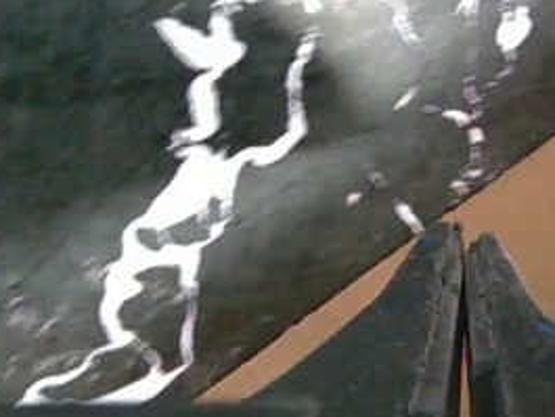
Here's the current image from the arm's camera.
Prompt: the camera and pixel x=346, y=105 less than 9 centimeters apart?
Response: No

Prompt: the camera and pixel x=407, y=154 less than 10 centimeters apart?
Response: No

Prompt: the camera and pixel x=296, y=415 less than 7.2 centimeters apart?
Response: Yes

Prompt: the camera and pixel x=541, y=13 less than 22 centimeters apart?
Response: Yes

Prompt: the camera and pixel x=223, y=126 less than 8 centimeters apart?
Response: No

